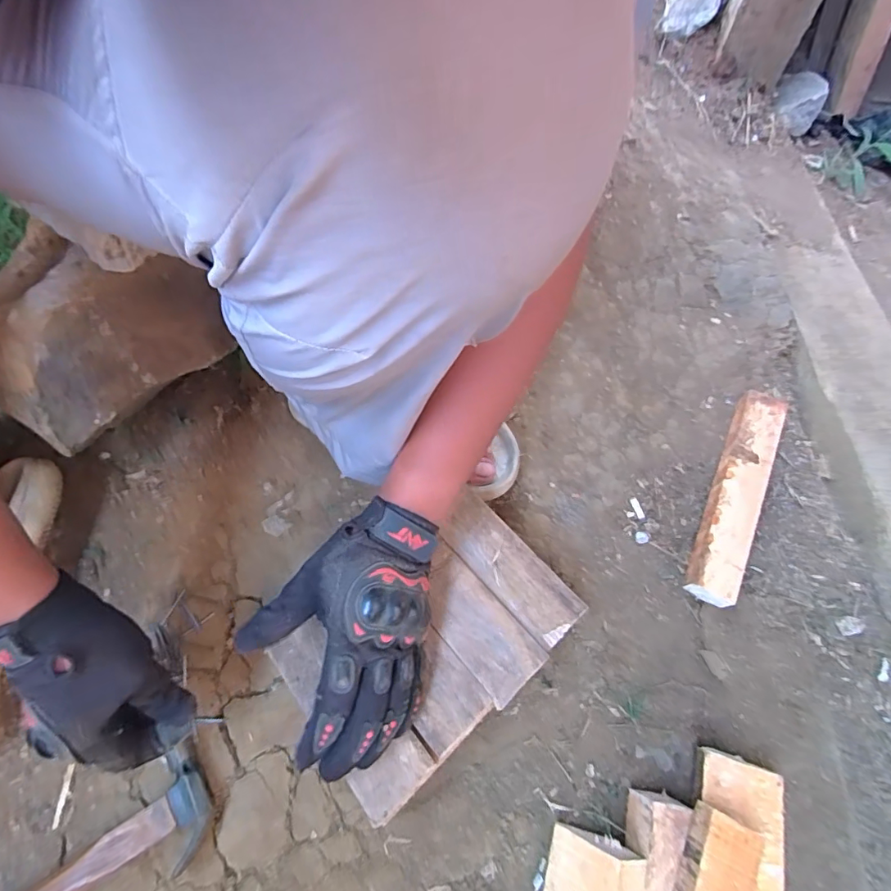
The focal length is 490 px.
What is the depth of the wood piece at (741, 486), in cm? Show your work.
Endpoints: (766, 393), (706, 603)
Physical size ≈ 25.6 cm
Apparent size = √((766 − 706)² + (603 − 393)²) = 218 px
Distance from the camera = focal length × physical size ÷ apparent size = 490 × 25.6 ÷ 218 = 57.5 cm
